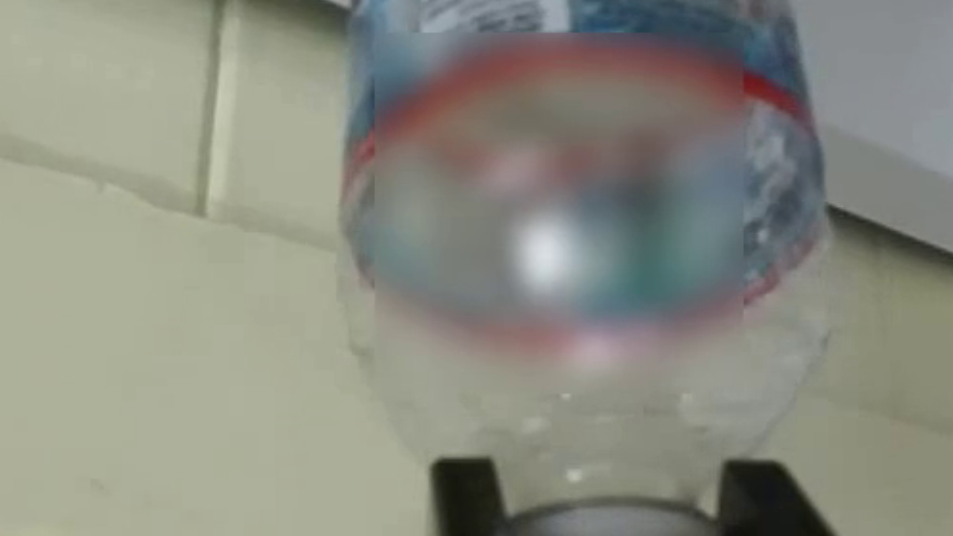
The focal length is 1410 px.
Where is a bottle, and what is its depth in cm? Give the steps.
Position in the image: (588, 235)
Opposite edges: (342, 195), (821, 195)
Apparent size = 821 − 342 = 479 px
Real size ≈ 6.5 cm
Distance = focal length × real size / apparent size = 1410 × 6.5 / 479 = 19.1 cm
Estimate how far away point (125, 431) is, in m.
0.323
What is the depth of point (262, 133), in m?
0.394
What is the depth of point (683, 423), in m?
0.180
